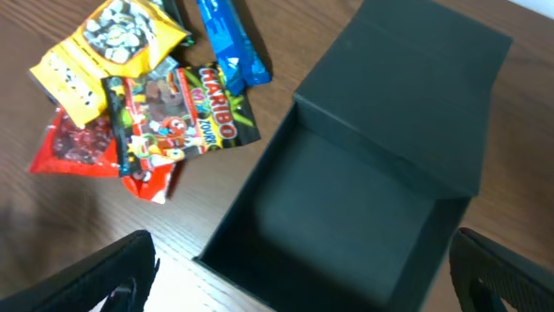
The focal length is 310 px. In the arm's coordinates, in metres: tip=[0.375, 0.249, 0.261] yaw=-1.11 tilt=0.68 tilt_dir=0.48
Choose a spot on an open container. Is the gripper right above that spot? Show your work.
Open container: at (328, 227)
Spot straight below the gripper: (301, 229)
Gap right in the image ≈ 0.031 m
Gap up in the image ≈ 0.001 m
Image right, in the arm's axes = (cos(yaw), sin(yaw)) = (cos(-1.11), sin(-1.11)) = (0.445, -0.896)
Image up, in the arm's axes = (-sin(yaw), cos(yaw)) = (0.896, 0.445)
Move = gap right × image right + gap up × image up = 0.031 × (0.445, -0.896) + 0.001 × (0.896, 0.445) = (0.015, -0.027) m
Target = tip + move = (0.375, 0.249) + (0.015, -0.027) = (0.390, 0.222) m
Length of the move = √(0.015² + (-0.027)²) = 0.031 m
Lined up (within 0.02 m)? 0.031 ≥ 0.02, so no
